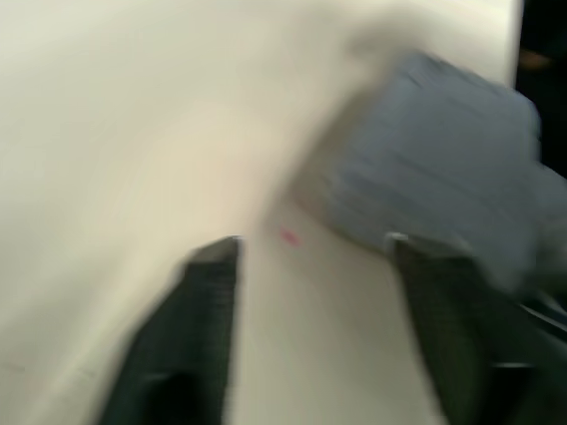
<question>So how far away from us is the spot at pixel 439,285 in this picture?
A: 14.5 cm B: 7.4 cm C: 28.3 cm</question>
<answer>B: 7.4 cm</answer>
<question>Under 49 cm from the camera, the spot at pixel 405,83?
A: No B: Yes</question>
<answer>B: Yes</answer>
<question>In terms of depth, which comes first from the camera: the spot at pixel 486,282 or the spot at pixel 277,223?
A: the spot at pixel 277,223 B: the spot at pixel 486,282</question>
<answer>B: the spot at pixel 486,282</answer>
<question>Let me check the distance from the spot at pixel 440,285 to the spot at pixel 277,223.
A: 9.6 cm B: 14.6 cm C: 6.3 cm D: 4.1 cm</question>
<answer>B: 14.6 cm</answer>
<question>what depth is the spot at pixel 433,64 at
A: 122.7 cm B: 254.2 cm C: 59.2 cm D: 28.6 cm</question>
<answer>D: 28.6 cm</answer>
